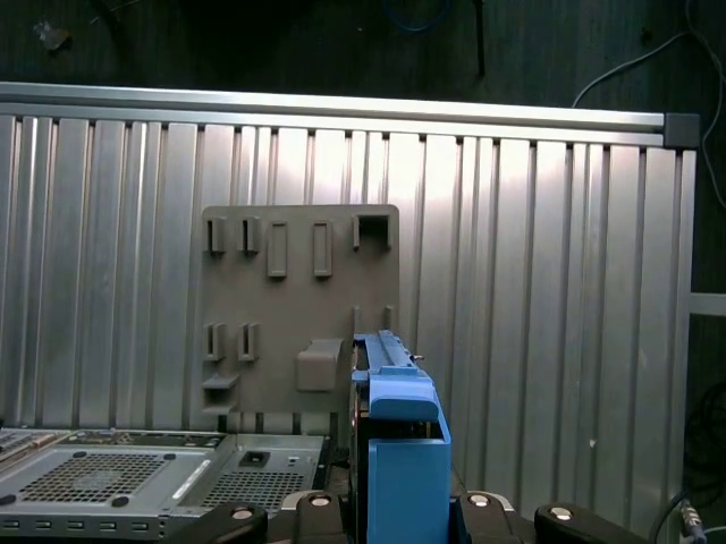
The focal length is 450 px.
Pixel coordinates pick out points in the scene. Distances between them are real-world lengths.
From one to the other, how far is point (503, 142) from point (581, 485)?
37.9 centimetres

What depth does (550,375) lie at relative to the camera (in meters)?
0.48

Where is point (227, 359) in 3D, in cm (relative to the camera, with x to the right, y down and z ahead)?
(-14.2, 8.6, 46.8)

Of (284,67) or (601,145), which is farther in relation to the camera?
(284,67)

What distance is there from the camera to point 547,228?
0.48 meters

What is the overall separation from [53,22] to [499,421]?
5.378 feet

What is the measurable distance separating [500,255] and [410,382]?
389 mm

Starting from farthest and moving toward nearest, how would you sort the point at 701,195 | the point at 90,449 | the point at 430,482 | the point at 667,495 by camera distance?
the point at 701,195
the point at 667,495
the point at 90,449
the point at 430,482

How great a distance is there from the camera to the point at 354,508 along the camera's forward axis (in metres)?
0.12

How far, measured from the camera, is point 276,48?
4.336ft

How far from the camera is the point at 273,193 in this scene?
18.84 inches

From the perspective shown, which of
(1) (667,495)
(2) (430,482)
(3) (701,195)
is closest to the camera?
(2) (430,482)

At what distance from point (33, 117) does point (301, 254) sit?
328 mm

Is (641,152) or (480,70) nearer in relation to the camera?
(641,152)

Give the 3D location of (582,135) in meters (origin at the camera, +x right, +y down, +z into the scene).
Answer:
(0.235, -0.153, 0.478)

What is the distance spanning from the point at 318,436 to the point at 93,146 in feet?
1.29

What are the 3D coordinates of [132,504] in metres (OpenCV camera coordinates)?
(-0.165, 0.162, 0.316)

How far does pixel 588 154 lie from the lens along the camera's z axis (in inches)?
19.02

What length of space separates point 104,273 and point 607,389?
554 mm

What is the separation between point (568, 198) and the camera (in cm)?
48.3

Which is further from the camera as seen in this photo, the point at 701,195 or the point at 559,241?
the point at 701,195

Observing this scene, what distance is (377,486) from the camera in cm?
10.7

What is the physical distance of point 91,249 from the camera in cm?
47.8
